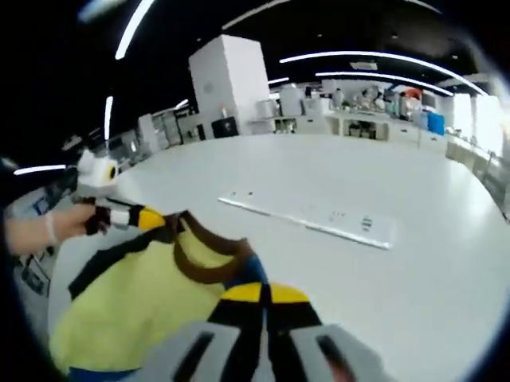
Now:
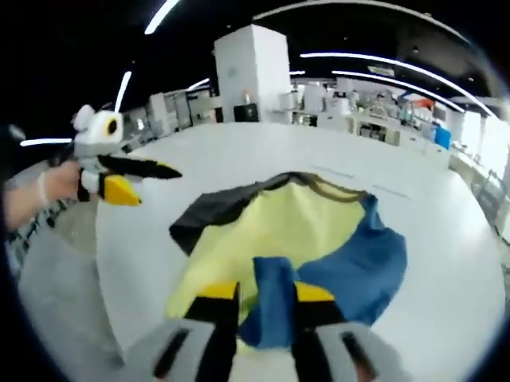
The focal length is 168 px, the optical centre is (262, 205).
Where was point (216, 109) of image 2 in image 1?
[197, 126]
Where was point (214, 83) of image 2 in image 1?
[193, 100]
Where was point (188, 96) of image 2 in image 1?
[176, 115]
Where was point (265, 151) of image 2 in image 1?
[186, 180]
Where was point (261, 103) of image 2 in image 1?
[240, 115]
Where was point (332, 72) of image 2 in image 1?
[316, 74]
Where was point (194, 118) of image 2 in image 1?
[185, 137]
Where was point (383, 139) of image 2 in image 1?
[374, 137]
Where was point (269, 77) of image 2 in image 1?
[245, 87]
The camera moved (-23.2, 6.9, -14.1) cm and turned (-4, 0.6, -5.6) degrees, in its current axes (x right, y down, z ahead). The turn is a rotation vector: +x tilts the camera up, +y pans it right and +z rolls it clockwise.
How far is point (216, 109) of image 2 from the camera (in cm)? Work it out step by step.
In image 1: (197, 126)
Lens distortion: too large to triangulate
Estimated depth ~ 310.0 cm
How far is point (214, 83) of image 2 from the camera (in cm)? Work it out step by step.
In image 1: (193, 100)
Lens distortion: too large to triangulate
Estimated depth ~ 265.2 cm
